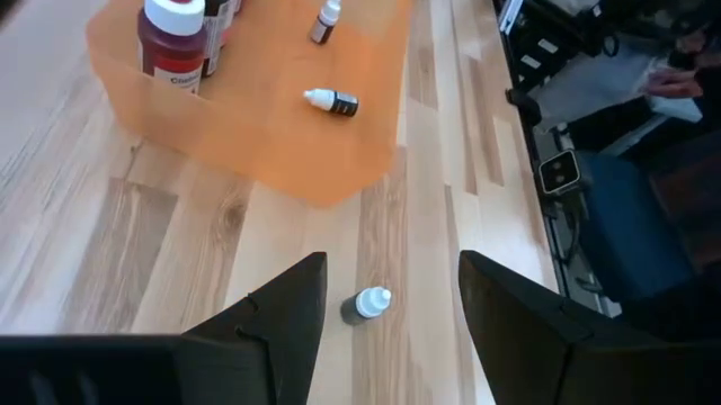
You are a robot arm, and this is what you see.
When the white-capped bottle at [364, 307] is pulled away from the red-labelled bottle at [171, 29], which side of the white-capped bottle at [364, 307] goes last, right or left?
left
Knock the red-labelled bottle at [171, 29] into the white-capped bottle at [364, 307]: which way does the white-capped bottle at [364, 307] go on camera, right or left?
right
